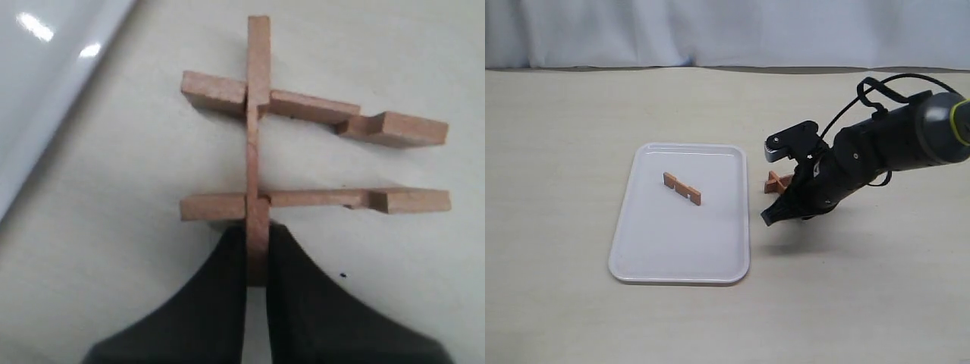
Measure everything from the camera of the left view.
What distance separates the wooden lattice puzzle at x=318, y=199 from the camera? about 0.111 m
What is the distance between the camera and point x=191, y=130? about 0.126 m
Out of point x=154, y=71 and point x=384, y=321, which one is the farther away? point x=154, y=71
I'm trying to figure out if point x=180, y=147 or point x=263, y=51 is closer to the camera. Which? point x=263, y=51
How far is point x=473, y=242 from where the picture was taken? about 0.130 m
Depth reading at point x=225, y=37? about 0.127 m
